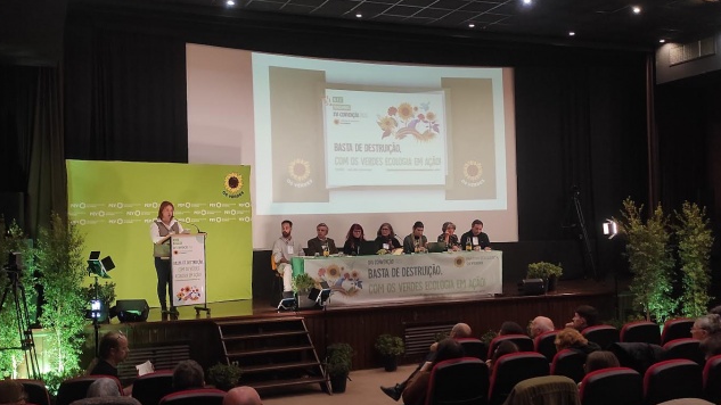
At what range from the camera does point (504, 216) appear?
1189 centimetres

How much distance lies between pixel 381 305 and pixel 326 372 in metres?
1.32

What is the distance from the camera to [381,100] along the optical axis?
35.8 feet

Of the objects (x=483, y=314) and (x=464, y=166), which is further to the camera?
(x=464, y=166)

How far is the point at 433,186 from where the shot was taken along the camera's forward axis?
11.2 m

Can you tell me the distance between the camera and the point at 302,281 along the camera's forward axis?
26.1ft

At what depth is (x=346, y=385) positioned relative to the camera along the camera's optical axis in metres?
7.43

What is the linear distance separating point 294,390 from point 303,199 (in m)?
3.63

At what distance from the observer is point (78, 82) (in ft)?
29.6

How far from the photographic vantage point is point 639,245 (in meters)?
9.55

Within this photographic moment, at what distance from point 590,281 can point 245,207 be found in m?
5.87

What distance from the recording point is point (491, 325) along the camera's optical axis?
8.84 metres

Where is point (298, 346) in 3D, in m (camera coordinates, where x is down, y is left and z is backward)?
(1.52, 0.65, -7.64)

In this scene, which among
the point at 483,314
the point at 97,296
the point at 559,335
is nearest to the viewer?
the point at 559,335

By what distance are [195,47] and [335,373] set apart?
5.13 m

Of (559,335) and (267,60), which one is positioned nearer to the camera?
(559,335)

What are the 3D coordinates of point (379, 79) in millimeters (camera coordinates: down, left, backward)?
(-1876, -293, -11040)

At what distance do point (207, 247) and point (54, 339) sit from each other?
9.56 ft

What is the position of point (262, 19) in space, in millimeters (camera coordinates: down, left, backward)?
(-2514, 1347, -9974)

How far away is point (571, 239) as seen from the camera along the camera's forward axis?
12.5 meters

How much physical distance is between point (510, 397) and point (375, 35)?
803 centimetres

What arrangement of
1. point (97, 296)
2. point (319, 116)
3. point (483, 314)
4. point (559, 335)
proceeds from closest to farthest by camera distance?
point (559, 335), point (97, 296), point (483, 314), point (319, 116)
